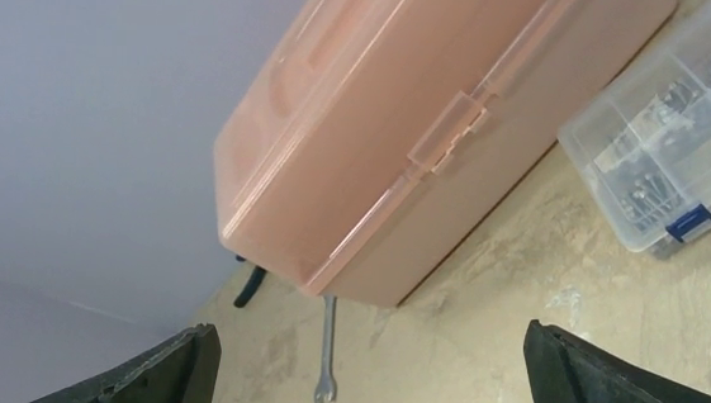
Operator: I'm wondering how far the spot at pixel (57, 36) is from the spot at pixel (325, 243). Use millimeters. Digits only.
Robot: 450
Operator: Out of the spot at pixel (369, 312) and the spot at pixel (436, 167), which is closer in?
Robot: spot at pixel (436, 167)
Operator: The spot at pixel (159, 260) is less than 610 mm from camera, true? Write 1 for yes and 0 for no.
Robot: 0
